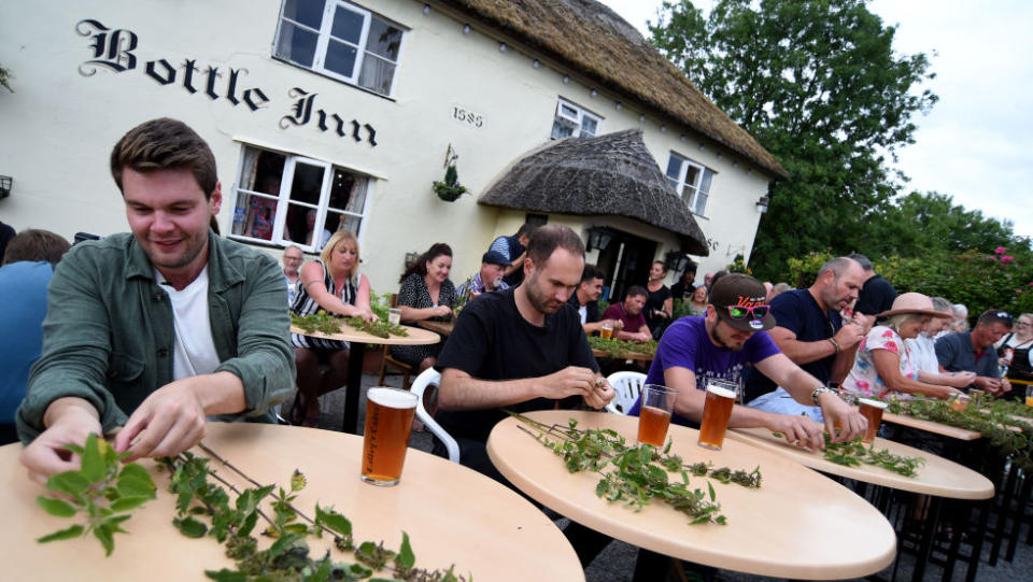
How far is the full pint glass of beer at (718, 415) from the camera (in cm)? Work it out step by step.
Endpoints: (723, 380), (712, 449)
Real size ≈ 24.7 cm
Size in the image = √((723 − 712)² + (449 − 380)²) = 70 px
Focal length ≈ 570 px
Depth = focal length × real size ÷ size in the image = 570 × 24.7 ÷ 70 = 201.1 cm
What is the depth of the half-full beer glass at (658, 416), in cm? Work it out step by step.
Endpoints: (660, 385), (648, 445)
Real size ≈ 19.9 cm
Size in the image = √((660 − 648)² + (445 − 385)²) = 61 px
Depth = focal length × real size ÷ size in the image = 570 × 19.9 ÷ 61 = 186.0 cm
